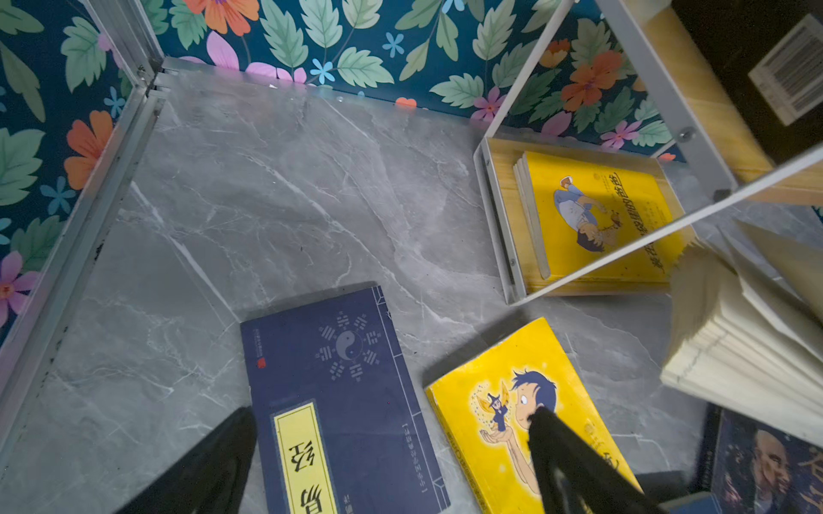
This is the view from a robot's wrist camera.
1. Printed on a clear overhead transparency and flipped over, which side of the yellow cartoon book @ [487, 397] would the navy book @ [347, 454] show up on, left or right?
right
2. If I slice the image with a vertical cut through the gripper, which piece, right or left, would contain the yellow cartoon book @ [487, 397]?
right
